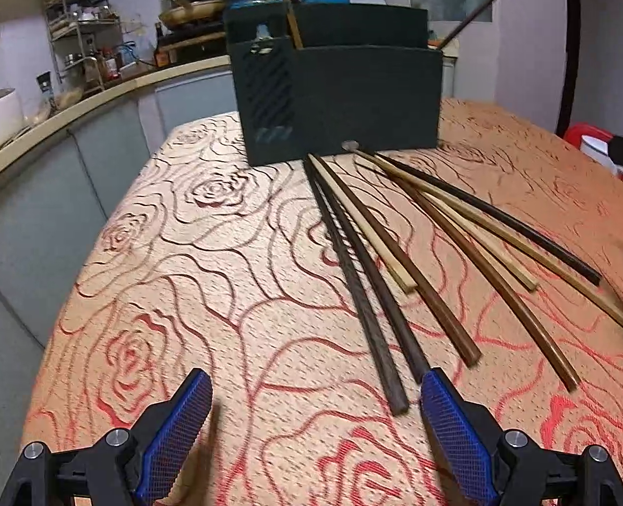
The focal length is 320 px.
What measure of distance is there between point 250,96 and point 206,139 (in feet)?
0.578

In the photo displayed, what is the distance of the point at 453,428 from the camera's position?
0.258 feet

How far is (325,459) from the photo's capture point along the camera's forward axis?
0.326 feet

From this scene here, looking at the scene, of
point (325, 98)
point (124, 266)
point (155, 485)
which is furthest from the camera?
point (325, 98)

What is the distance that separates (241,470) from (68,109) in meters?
0.864

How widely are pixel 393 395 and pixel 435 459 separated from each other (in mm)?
32

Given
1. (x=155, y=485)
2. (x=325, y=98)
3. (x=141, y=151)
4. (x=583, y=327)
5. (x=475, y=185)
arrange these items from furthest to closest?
(x=141, y=151)
(x=325, y=98)
(x=475, y=185)
(x=583, y=327)
(x=155, y=485)

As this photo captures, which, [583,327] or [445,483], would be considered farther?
[583,327]

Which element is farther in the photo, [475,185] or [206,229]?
[475,185]

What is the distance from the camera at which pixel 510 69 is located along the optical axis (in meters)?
0.753

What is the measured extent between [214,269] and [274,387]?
90mm

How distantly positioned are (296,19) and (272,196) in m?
0.187

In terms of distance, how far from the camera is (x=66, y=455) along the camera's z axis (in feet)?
0.188

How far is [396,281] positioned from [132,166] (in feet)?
3.514

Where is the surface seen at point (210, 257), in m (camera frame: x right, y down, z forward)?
(-0.065, 0.002, 0.199)

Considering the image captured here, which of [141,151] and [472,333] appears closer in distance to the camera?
[472,333]

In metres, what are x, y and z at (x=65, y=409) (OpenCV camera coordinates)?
(-0.127, 0.075, 0.114)

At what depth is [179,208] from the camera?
259 millimetres

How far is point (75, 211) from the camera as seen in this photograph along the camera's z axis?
0.628 m

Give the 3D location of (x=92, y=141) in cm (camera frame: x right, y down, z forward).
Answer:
(-60.2, -32.9, 70.6)

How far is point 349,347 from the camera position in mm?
139

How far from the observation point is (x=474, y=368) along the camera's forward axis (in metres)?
0.123

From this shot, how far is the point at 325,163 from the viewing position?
29.7cm
